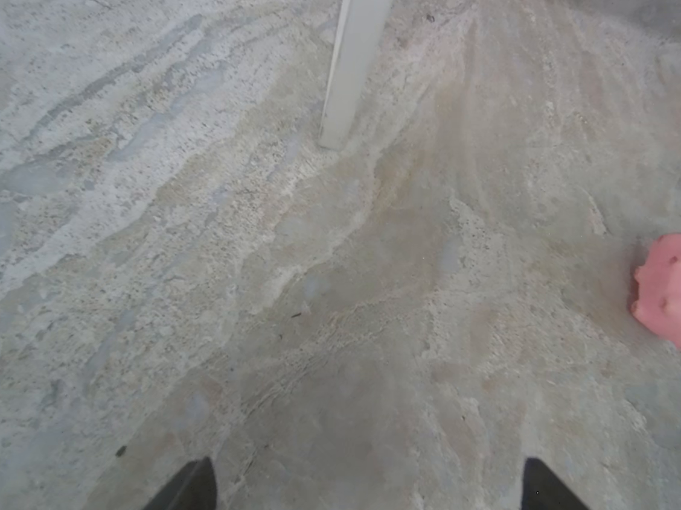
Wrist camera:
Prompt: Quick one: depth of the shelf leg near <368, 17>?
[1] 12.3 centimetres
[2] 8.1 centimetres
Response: 1

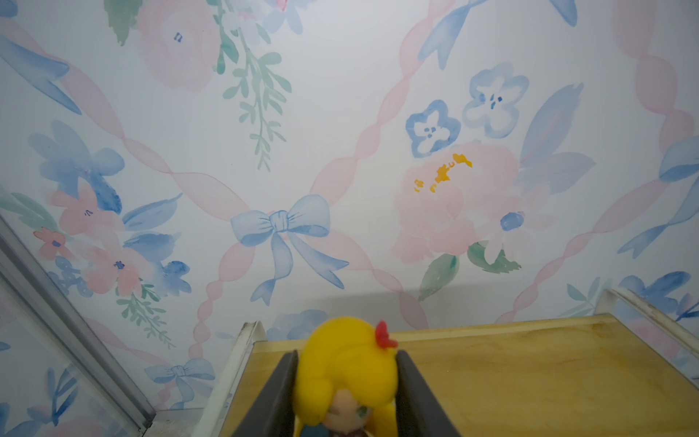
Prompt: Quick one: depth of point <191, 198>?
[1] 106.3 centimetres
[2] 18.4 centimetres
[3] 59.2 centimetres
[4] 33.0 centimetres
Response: 4

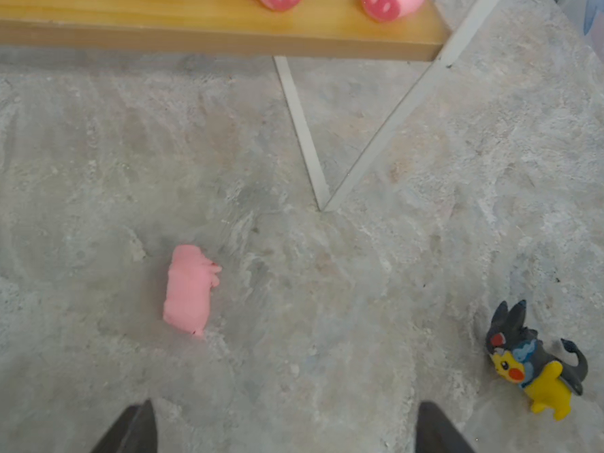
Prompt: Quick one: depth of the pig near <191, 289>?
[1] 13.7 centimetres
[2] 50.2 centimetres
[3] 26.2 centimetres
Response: 3

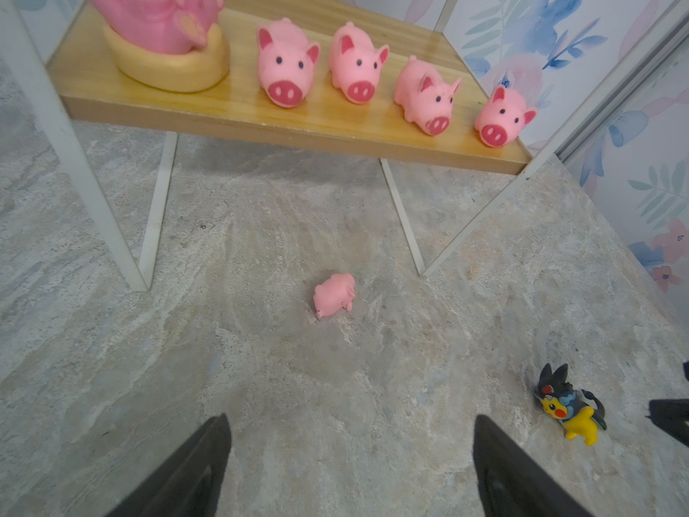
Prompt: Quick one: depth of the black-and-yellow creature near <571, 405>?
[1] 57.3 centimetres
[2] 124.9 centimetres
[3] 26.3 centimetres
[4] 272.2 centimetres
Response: 3

